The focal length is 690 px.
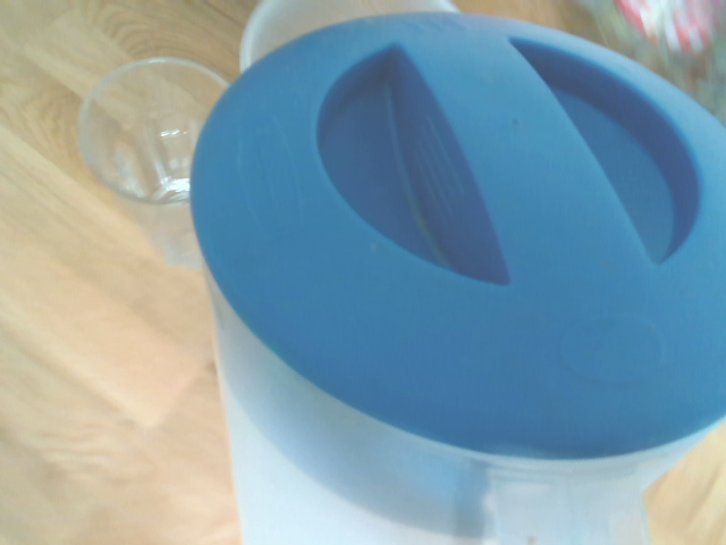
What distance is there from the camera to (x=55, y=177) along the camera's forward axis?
1.612 feet

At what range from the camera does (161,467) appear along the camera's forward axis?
1.474 ft

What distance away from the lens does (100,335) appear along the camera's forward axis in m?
0.47

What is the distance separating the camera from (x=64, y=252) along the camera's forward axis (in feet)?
1.56

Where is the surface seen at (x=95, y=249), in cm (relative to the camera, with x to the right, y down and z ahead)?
(-18.6, -1.2, 48.1)

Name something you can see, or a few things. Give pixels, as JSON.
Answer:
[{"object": "blue lid", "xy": [454, 227]}, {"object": "glass", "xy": [153, 136]}]

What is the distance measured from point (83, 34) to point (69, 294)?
0.20m

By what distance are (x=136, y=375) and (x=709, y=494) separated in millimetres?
411

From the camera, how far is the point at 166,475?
449mm

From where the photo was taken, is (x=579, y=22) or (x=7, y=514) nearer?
(x=7, y=514)

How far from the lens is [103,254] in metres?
0.48

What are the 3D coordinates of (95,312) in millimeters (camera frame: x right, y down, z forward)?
(-182, 31, 469)

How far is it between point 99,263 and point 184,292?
0.06 metres

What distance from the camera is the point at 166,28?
53.7 cm

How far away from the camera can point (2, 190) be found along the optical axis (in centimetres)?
48.4

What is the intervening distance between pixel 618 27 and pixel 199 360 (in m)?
0.44
